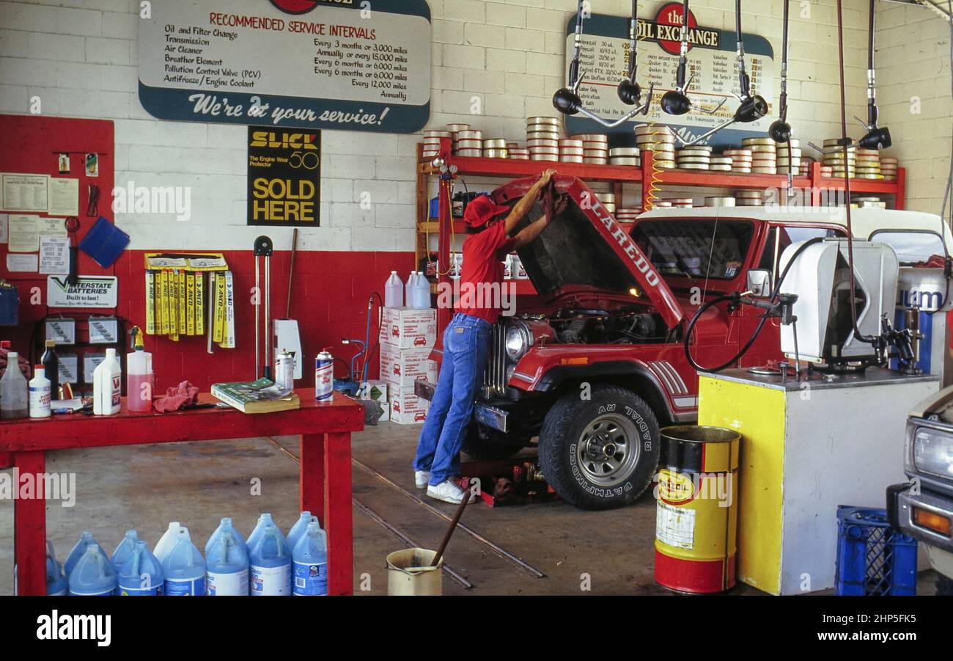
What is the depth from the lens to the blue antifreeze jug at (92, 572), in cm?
309.6
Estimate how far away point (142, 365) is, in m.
3.246
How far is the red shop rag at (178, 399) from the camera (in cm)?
327.7
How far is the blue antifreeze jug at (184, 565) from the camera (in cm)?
318.9
